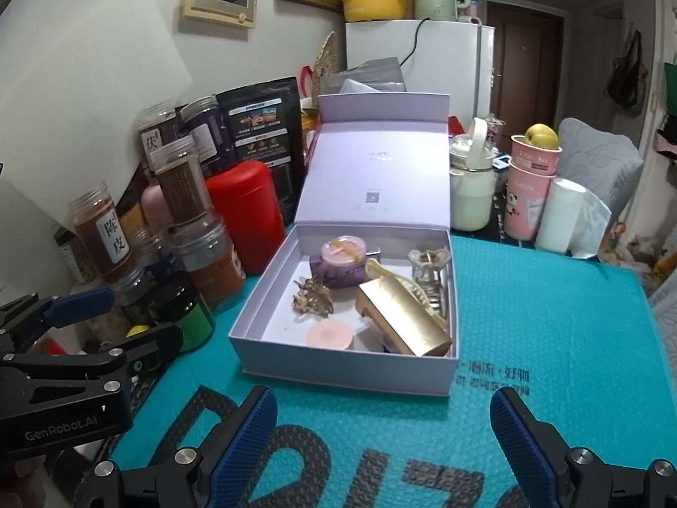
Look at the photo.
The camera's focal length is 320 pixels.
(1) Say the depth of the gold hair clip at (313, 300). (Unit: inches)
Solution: 15.3in
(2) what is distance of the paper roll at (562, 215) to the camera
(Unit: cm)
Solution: 44.6cm
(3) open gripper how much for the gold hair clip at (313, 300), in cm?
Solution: 4.8cm
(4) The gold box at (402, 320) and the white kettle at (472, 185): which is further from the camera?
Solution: the white kettle
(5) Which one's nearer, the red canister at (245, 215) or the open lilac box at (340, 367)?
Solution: the open lilac box
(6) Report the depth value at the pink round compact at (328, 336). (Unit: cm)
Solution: 33.0cm
